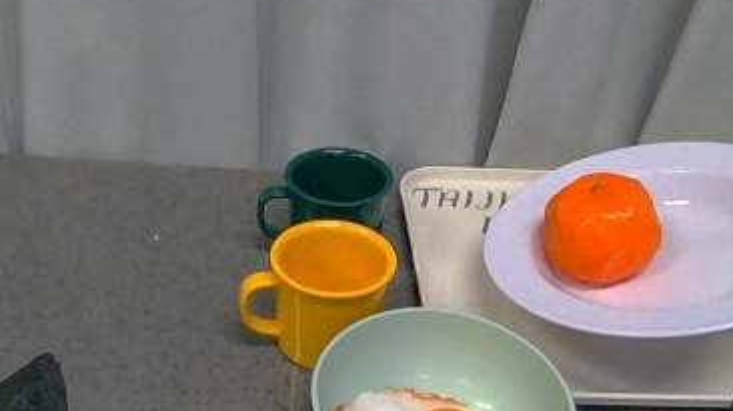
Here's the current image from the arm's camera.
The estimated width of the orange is 7 centimetres.
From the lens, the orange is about 49 centimetres away.
